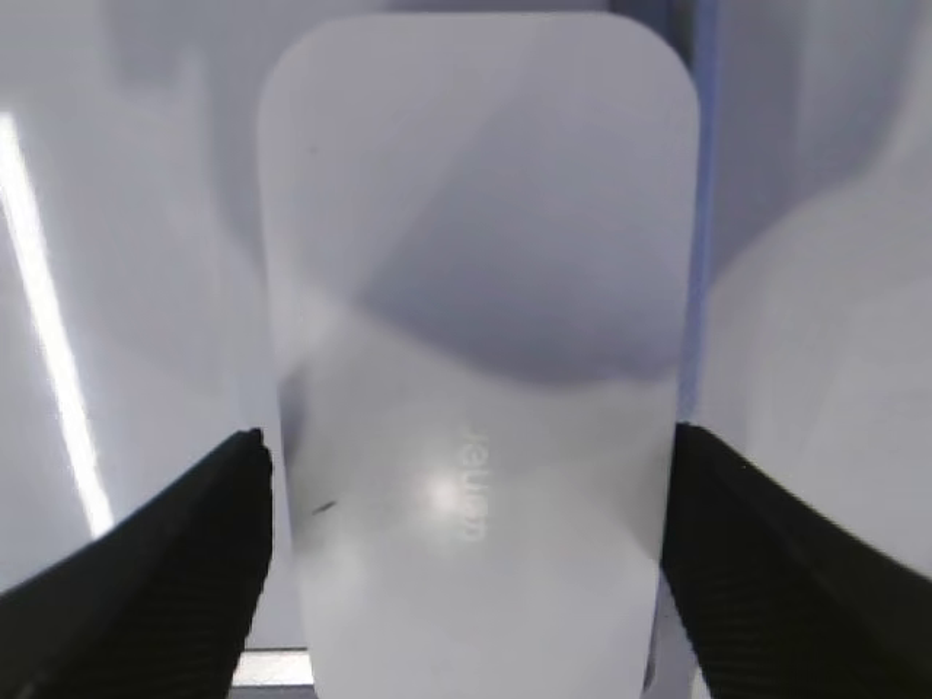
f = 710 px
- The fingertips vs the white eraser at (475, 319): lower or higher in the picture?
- Lower
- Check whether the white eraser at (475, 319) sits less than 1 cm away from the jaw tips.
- No
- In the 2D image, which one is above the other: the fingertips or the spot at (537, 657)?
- The fingertips
